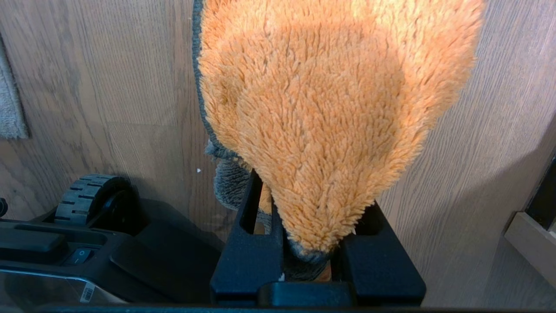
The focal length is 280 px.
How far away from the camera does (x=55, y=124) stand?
0.49m

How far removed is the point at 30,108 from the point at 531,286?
1.03 m

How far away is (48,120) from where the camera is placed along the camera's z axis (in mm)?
483

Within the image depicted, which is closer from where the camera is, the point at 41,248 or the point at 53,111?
the point at 41,248

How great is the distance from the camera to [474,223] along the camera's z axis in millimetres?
521

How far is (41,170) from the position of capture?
0.53 metres

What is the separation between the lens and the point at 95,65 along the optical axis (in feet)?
1.44

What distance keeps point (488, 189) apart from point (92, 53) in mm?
700

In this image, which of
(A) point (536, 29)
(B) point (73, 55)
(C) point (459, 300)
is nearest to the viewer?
(A) point (536, 29)

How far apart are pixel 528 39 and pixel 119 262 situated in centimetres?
62.0

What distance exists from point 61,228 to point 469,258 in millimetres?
711

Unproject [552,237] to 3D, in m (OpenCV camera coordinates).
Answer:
(0.441, 0.128, 0.437)

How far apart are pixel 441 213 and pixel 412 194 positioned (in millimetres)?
77

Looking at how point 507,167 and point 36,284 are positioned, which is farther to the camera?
point 507,167

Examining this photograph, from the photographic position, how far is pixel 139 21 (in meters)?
0.41

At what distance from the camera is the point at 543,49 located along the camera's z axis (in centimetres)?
39.2

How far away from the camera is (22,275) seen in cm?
30.0

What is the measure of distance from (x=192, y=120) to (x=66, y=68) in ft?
0.70

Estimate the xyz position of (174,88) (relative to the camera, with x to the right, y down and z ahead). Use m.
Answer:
(-0.163, -0.110, 0.444)

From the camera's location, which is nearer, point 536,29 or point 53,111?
point 536,29

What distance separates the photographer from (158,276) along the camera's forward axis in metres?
0.36

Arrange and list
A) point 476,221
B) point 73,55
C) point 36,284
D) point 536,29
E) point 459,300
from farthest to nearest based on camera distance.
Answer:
1. point 459,300
2. point 476,221
3. point 73,55
4. point 536,29
5. point 36,284

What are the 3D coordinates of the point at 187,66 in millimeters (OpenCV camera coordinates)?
(-138, -140, 429)
